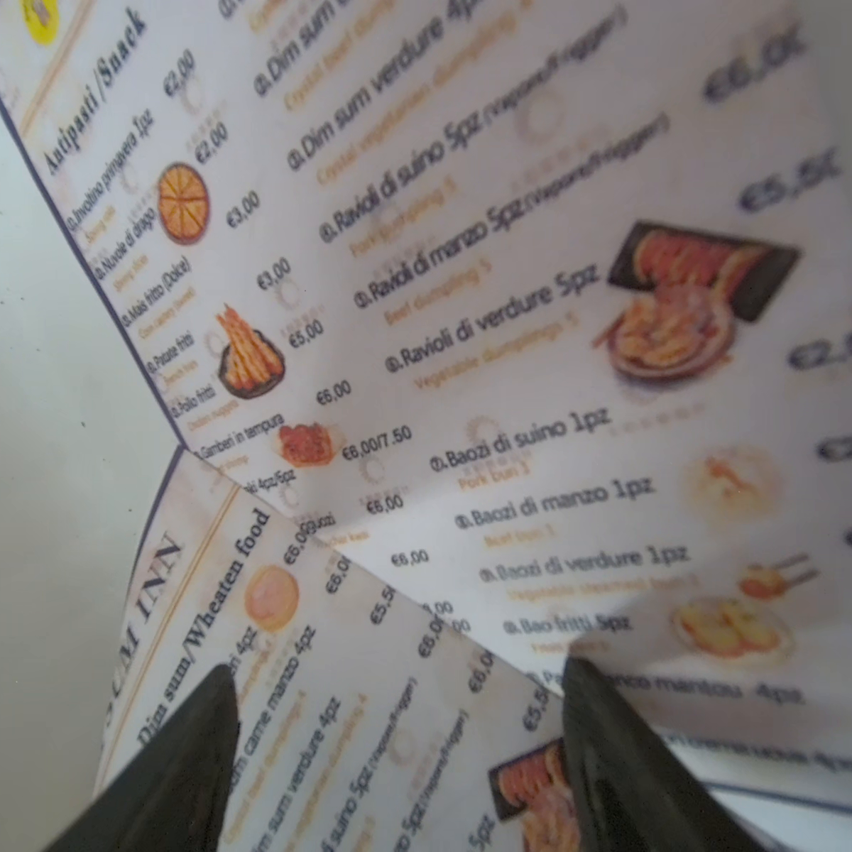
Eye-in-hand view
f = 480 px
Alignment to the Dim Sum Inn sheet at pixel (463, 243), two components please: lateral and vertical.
Right 0.8 centimeters, then up 7.8 centimeters.
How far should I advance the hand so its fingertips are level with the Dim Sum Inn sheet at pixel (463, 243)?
About 1.5 centimeters.
